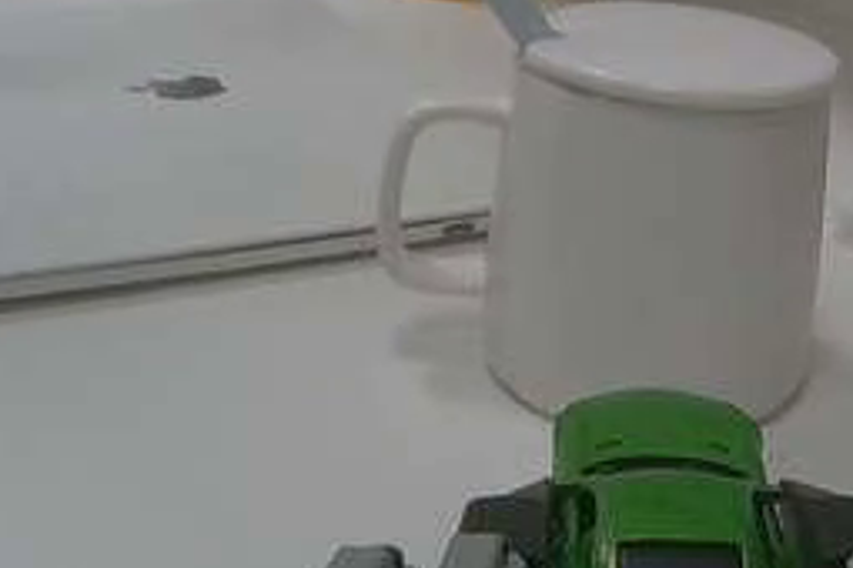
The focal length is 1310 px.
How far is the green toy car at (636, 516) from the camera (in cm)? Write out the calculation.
Real size ~ 3.3 cm
Edges: (553, 516), (777, 516)
Apparent size = 777 - 553 = 224 px
Distance from the camera = focal length * real size / apparent size = 1310 * 3.3 / 224 = 19.3 cm
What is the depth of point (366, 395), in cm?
35.0
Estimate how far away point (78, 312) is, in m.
0.378
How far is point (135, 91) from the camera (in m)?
0.529
